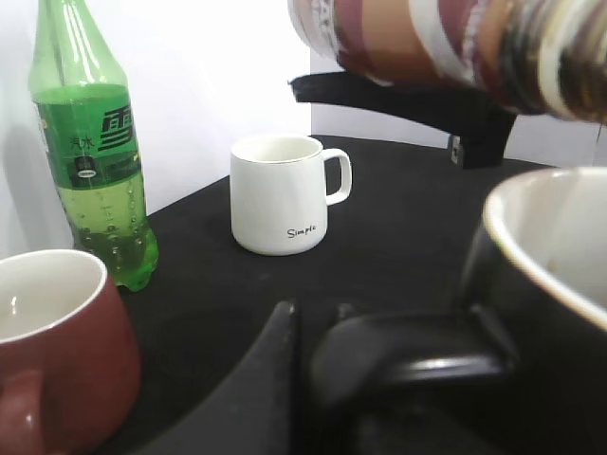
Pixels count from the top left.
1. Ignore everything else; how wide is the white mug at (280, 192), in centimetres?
11.7 centimetres
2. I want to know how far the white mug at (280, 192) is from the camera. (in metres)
0.376 metres
